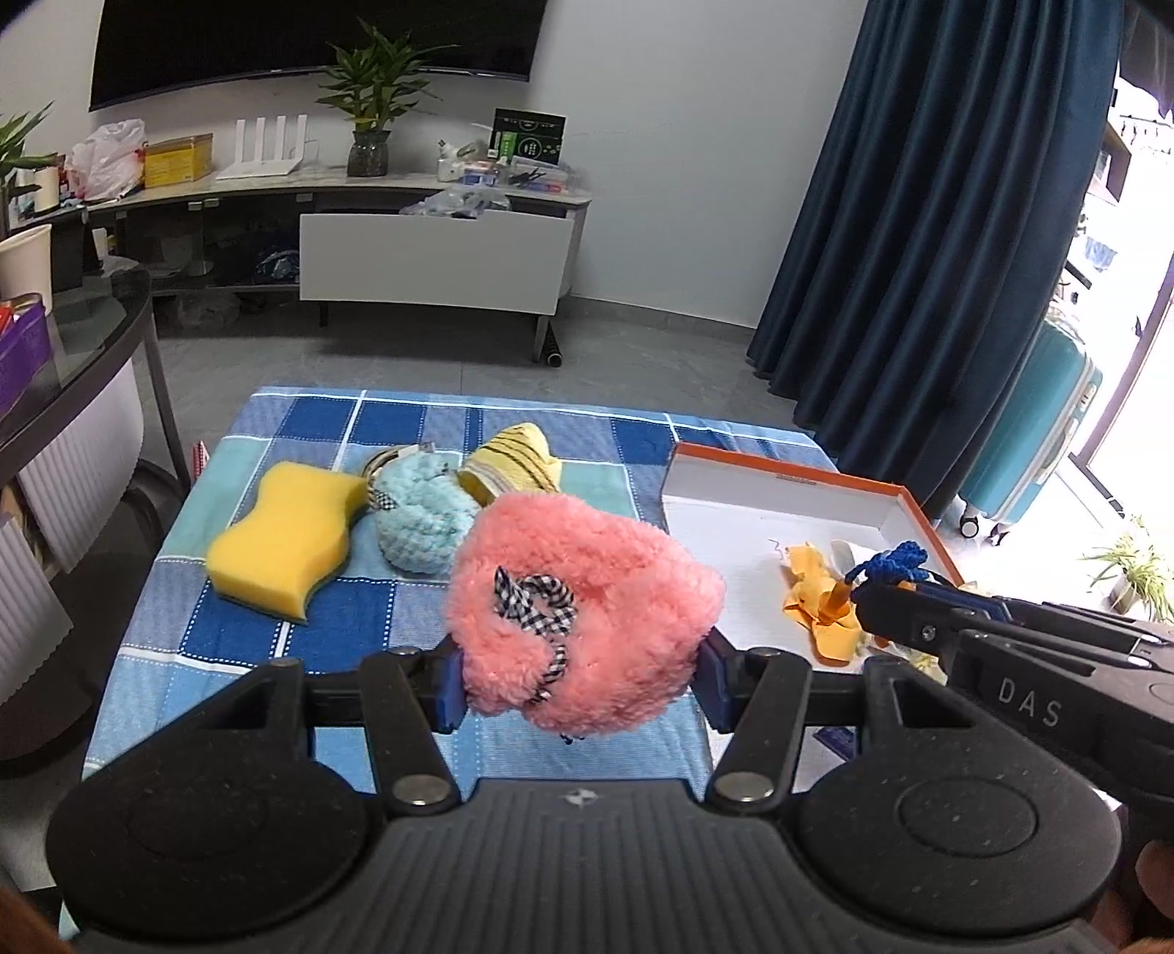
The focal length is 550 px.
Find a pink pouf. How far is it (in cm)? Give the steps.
Position in the image: (580, 624)
Edges: (450, 578), (696, 665)
Apparent span = sqrt((696 - 450)^2 + (665 - 578)^2) = 261 px
Real span ≈ 5.8 cm
Depth = focal length * real span / apparent span = 550 * 5.8 / 261 = 12.2 cm
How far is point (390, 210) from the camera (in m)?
1.00
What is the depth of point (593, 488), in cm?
39.8
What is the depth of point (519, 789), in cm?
5.9
